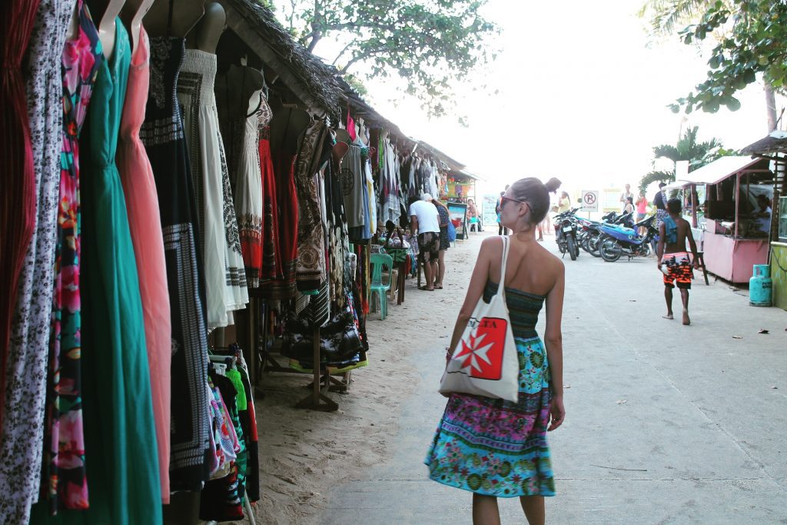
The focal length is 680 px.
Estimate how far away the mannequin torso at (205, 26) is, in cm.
263.7
